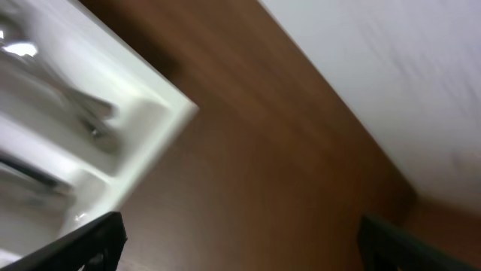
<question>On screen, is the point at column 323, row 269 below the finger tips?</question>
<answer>Yes.</answer>
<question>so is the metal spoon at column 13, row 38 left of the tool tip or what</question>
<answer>yes</answer>
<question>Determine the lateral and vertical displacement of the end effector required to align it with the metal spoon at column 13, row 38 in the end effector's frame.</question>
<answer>Shift 223 mm to the left and 59 mm up.</answer>
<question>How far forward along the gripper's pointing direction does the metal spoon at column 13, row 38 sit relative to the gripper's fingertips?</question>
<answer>About 183 mm, forward only.</answer>
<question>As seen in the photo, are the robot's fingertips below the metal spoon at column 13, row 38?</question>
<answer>Yes.</answer>
